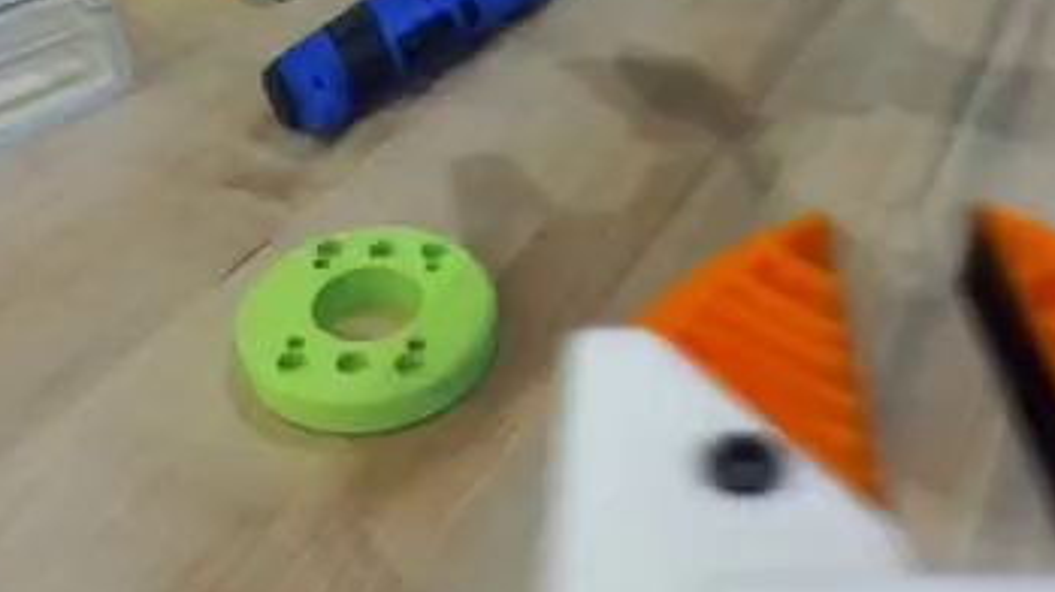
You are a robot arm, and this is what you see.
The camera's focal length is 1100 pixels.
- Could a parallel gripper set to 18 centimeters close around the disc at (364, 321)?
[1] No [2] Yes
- 2
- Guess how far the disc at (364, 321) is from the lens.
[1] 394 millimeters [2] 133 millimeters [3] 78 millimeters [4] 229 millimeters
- 1
